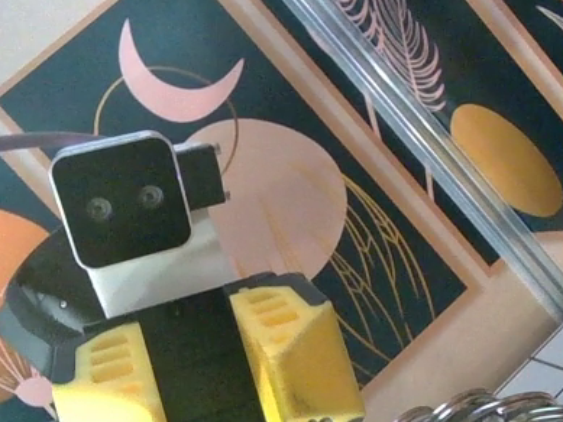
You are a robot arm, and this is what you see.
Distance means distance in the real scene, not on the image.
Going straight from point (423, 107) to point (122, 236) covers 25 inches.
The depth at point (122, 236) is 8 inches.
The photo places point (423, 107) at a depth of 31 inches.
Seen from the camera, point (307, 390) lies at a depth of 5 inches.
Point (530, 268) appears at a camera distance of 31 inches.
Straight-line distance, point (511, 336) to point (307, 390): 30 inches.
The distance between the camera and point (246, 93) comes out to 31 inches.
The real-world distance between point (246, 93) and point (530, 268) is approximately 18 inches.
